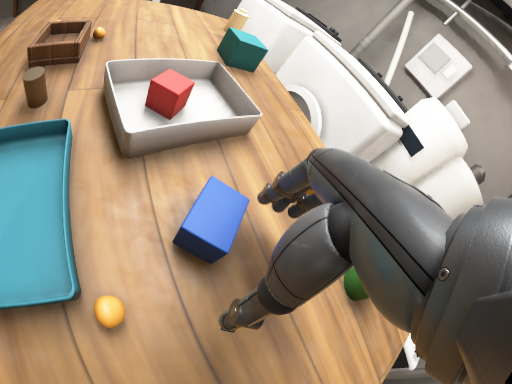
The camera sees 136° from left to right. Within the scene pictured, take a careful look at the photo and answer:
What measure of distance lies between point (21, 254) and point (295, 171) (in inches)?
10.71

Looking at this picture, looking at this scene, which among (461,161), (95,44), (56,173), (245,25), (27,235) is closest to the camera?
(27,235)

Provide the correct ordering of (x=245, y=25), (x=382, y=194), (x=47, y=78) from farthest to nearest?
(x=245, y=25), (x=47, y=78), (x=382, y=194)

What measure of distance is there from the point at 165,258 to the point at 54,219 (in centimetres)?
12.9

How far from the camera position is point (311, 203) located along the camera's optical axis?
0.219m

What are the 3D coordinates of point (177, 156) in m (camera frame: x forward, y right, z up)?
(0.273, -0.105, 0.048)

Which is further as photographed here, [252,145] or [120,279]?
[252,145]

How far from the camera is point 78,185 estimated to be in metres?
0.182

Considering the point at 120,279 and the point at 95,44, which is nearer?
the point at 120,279

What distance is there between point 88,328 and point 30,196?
149mm

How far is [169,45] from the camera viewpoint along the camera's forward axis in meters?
0.406

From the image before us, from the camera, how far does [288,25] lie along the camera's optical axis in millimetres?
1164

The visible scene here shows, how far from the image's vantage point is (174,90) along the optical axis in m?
0.255

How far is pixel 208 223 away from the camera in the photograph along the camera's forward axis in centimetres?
19.5

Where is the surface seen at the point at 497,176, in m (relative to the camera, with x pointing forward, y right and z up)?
(0.942, 1.954, 0.125)

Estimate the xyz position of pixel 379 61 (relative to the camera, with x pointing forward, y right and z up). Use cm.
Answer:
(162.9, 123.2, 130.2)

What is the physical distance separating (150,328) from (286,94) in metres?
0.596

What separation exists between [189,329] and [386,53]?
96.21 inches

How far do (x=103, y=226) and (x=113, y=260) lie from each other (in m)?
0.037

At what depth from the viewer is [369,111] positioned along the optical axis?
86.0 cm

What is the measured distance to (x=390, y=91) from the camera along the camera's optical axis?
1.157 metres

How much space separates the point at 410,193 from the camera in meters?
0.066
